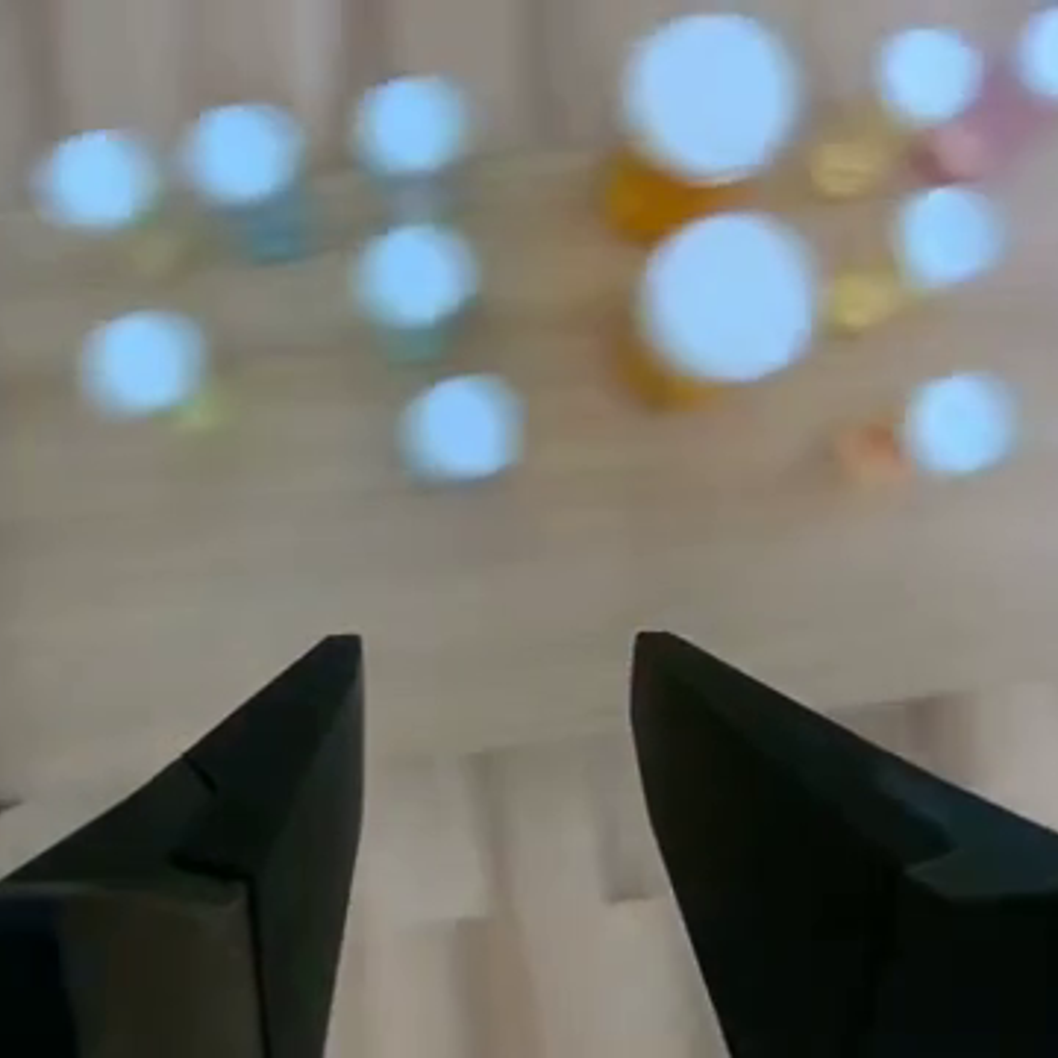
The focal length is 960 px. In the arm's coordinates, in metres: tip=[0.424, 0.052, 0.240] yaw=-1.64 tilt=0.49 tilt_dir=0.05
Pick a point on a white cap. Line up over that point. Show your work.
White cap: at (712, 77)
Spot straight below the gripper: (496, 658)
Gap right in the picture ≈ 0.057 m
Gap up in the picture ≈ 0.154 m
Picture right, in the arm's axes = (cos(yaw), sin(yaw)) = (cos(-1.64), sin(-1.64)) = (-0.069, -0.998)
Picture up, in the arm's axes = (-sin(yaw), cos(yaw)) = (0.998, -0.069)
Move = gap right × picture right + gap up × picture up = 0.057 × (-0.069, -0.998) + 0.154 × (0.998, -0.069) = (0.150, -0.068) m
Goal = tip + move = (0.424, 0.052) + (0.150, -0.068) = (0.574, -0.016) m
Length of the move = √(0.150² + (-0.068)²) = 0.165 m
Lined up already (within 0.02 m)? 0.165 ≥ 0.02, so no
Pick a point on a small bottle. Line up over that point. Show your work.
Small bottle: at (242, 151)
Spot straight below the gripper: (496, 658)
Gap right in the picture ≈ -0.068 m
Gap up in the picture ≈ 0.135 m
Picture right, in the arm's axes = (cos(yaw), sin(yaw)) = (cos(-1.64), sin(-1.64)) = (-0.069, -0.998)
Picture up, in the arm's axes = (-sin(yaw), cos(yaw)) = (0.998, -0.069)
Move = gap right × picture right + gap up × picture up = -0.068 × (-0.069, -0.998) + 0.135 × (0.998, -0.069) = (0.139, 0.059) m
Goal = tip + move = (0.424, 0.052) + (0.139, 0.059) = (0.563, 0.111) m
Length of the move = √(0.139² + 0.059²) = 0.151 m
Lined up already (within 0.02 m)? 0.151 ≥ 0.02, so no
